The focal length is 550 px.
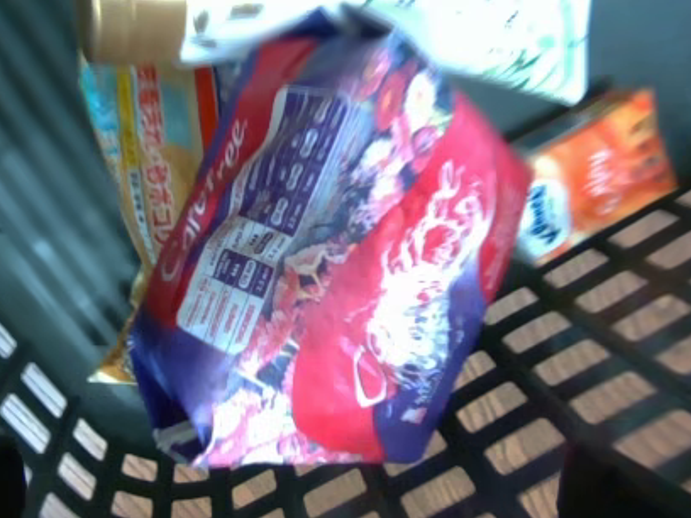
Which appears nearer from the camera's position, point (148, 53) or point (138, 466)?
point (148, 53)

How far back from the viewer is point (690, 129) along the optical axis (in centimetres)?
28.6

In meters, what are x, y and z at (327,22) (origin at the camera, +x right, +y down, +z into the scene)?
(-0.006, -0.073, 0.172)

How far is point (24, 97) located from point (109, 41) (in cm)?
8.1

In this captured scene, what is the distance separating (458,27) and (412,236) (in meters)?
0.084

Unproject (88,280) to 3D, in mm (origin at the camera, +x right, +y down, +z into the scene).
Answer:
(-119, 10, 242)

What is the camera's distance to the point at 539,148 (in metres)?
0.251

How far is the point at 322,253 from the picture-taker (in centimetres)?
14.9

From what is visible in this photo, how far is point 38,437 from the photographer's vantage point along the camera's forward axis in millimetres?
209

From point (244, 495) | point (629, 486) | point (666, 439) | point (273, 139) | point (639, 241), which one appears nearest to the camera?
point (629, 486)

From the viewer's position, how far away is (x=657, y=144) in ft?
0.858

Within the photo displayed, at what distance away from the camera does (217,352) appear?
0.142 metres

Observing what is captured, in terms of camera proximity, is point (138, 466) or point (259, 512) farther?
point (138, 466)

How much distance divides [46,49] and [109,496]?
0.190 m

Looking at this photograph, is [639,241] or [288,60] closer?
[288,60]

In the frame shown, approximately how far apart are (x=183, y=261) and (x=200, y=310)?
17 millimetres

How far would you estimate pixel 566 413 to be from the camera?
212 millimetres

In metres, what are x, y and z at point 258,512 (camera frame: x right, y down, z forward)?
(-0.038, 0.109, 0.230)

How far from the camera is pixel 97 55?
16.1 centimetres

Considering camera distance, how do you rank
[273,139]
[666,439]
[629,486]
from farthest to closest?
[666,439] → [273,139] → [629,486]

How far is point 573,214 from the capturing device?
10.17 inches

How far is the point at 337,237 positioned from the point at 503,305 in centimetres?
14.6

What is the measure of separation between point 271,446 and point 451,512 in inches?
3.27
